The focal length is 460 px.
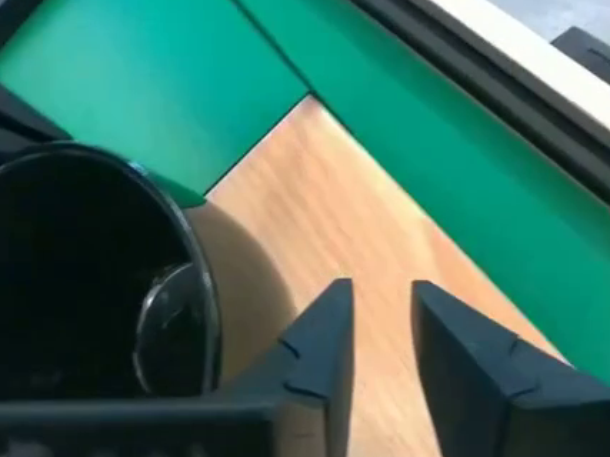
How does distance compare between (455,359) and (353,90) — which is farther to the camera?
(353,90)

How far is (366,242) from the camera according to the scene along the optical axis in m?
0.182

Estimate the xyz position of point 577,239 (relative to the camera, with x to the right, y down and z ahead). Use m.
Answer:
(0.117, 0.005, 0.187)

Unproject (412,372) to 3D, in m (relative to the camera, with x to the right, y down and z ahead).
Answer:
(0.039, 0.052, 0.167)

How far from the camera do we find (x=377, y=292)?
17.7 centimetres

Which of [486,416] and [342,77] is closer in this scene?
[486,416]

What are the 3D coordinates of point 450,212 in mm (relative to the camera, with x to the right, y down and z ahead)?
(69, -8, 212)

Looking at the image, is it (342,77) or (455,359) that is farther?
(342,77)

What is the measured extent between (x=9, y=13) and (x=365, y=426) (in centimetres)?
37.7

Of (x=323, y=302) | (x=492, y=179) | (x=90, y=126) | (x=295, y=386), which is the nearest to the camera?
(x=295, y=386)

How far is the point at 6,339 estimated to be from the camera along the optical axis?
152 millimetres

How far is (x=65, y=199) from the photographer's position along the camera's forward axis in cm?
14.6

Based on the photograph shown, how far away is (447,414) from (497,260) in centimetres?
13.6

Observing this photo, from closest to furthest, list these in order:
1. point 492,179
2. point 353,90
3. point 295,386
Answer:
point 295,386
point 492,179
point 353,90

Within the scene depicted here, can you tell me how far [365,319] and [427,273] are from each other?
30 millimetres

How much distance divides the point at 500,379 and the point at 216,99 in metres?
0.258

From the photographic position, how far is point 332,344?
0.073m

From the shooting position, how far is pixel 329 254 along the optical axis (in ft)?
0.617

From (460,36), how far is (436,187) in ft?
0.238

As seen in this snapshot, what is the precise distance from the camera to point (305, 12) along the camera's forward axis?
10.62 inches

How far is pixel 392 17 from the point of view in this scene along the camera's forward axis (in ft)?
0.761

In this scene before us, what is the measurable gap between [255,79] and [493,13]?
0.137m

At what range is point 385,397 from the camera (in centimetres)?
17.0
